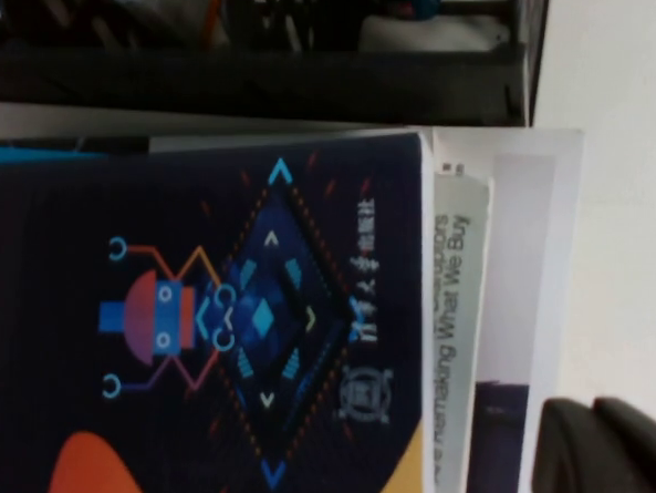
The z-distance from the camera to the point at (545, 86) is 10.5 inches.
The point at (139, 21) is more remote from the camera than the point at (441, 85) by 2.9 inches.
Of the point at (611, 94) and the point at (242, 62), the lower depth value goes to the point at (242, 62).
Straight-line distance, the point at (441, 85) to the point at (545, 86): 3.4 inches.
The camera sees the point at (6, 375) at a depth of 7.8 inches.
